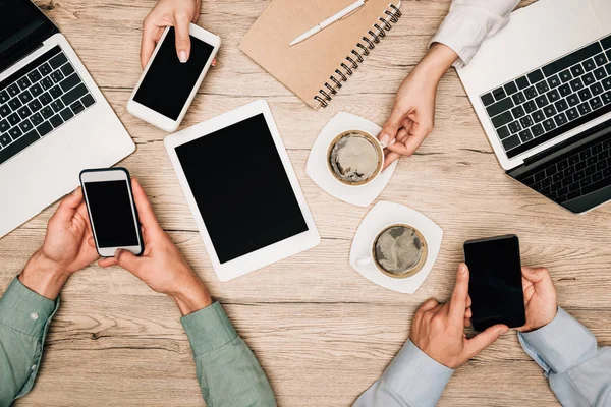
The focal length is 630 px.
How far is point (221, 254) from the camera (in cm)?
92.1
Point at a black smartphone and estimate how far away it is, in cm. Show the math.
Pixel: (495, 282)
Opposite edges: (491, 237), (499, 323)
Size in the image = sqrt((499 - 491)^2 + (323 - 237)^2) = 86 px
Real size: about 12.3 cm
Distance from the camera = focal length * real size / size in the image = 630 * 12.3 / 86 = 90.1 cm
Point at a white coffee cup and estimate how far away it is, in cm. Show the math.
Pixel: (409, 269)
Opposite edges: (356, 260), (427, 249)
Size in the image = sqrt((427 - 356)^2 + (260 - 249)^2) = 72 px
Real size: about 10.2 cm
Distance from the camera = focal length * real size / size in the image = 630 * 10.2 / 72 = 89.2 cm
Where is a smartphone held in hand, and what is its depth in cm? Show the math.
Pixel: (172, 78)
Opposite edges: (146, 121), (205, 30)
Size in the image = sqrt((205 - 146)^2 + (121 - 30)^2) = 108 px
Real size: about 15.3 cm
Distance from the camera = focal length * real size / size in the image = 630 * 15.3 / 108 = 89.2 cm
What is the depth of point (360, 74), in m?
0.919
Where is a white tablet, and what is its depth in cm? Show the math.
Pixel: (242, 189)
Opposite edges: (214, 118), (271, 263)
Size in the image = sqrt((271 - 214)^2 + (263 - 118)^2) = 156 px
Real size: about 22.8 cm
Distance from the camera = focal length * real size / size in the image = 630 * 22.8 / 156 = 92.1 cm
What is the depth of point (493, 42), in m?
0.895
